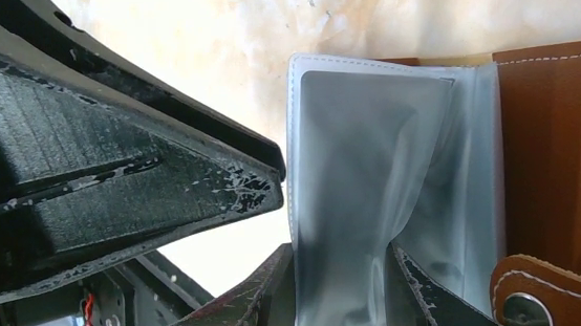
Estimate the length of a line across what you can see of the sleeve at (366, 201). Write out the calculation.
True size ≈ 6.3 cm
Edge pixels: (287, 204), (503, 198)
Apparent size = √((503 − 287)² + (204 − 198)²) = 216 px
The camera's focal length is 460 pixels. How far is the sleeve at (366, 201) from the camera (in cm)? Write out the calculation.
Distance from the camera = focal length × true size ÷ apparent size = 460 × 6.3 ÷ 216 = 13.4 cm
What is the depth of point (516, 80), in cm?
12.7
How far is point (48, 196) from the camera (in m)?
0.115
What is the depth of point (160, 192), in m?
0.122
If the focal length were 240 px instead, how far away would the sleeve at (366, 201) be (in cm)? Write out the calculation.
Distance from the camera = focal length × true size ÷ apparent size = 240 × 6.3 ÷ 216 = 7.0 cm
